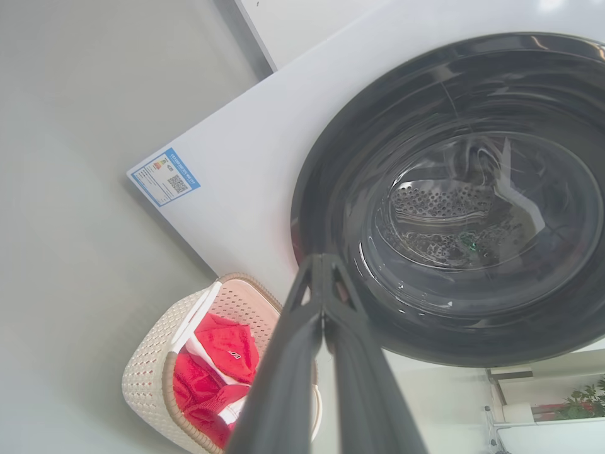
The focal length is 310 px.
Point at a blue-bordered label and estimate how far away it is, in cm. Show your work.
Location: (163, 177)
Edge pixels: (152, 161), (177, 198)
Apparent size = √((177 − 152)² + (198 − 161)²) = 45 px
Actual size ≈ 6.5 cm
Depth = focal length × actual size ÷ apparent size = 310 × 6.5 ÷ 45 = 44.8 cm
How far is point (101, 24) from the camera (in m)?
0.583
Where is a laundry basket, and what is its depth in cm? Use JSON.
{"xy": [244, 303], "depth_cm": 51.6}
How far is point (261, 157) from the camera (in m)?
0.419
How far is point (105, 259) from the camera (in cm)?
46.7
